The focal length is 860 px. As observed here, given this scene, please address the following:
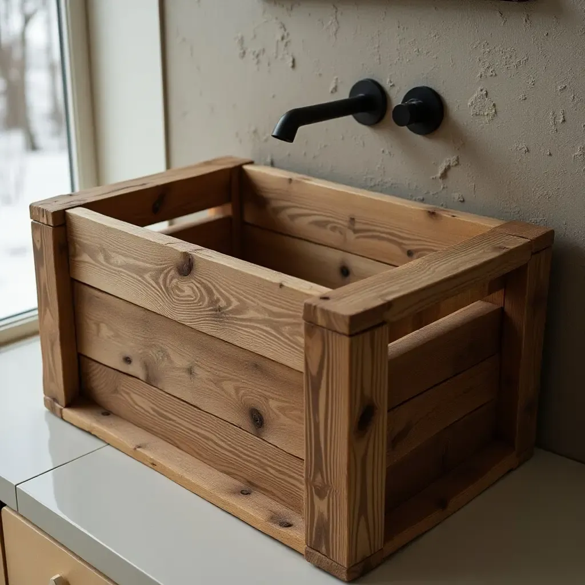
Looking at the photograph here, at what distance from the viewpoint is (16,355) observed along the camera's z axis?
1.54m

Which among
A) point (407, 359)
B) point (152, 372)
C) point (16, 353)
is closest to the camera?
point (407, 359)

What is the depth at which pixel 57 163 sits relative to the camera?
5.66ft

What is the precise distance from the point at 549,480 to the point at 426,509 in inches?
8.4

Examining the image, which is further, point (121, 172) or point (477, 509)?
point (121, 172)

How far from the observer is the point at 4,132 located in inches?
63.6

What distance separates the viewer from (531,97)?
1.12 m

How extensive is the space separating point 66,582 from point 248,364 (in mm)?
370

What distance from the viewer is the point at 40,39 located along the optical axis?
163 cm

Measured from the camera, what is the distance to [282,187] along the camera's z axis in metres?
1.40

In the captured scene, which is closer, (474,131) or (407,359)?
(407,359)

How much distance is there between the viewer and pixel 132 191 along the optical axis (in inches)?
51.7

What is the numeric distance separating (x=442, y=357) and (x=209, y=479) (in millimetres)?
340

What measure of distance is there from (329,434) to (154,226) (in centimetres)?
95

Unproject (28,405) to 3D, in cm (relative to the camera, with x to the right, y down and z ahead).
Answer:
(-41, 18, 135)

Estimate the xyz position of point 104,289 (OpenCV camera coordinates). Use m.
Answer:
(-0.26, 0.00, 1.21)

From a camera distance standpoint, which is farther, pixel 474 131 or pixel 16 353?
pixel 16 353

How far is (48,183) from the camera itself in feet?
5.64

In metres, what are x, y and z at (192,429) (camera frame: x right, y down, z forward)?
(-0.13, 0.18, 1.15)

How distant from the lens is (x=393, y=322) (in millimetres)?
926

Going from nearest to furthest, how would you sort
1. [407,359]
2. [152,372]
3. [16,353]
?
[407,359] → [152,372] → [16,353]

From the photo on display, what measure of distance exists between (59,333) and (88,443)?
0.17 metres

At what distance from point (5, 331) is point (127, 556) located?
71 centimetres
